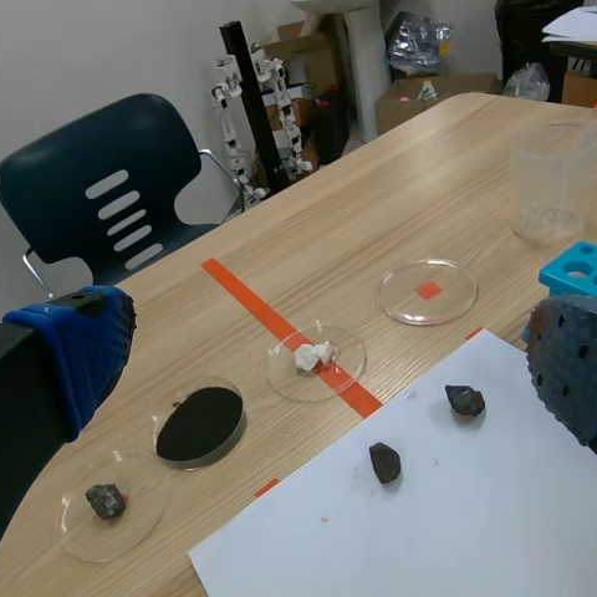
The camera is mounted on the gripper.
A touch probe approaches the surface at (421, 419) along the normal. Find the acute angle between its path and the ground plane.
90 degrees
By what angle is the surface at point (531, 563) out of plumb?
89 degrees
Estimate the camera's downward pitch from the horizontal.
38 degrees
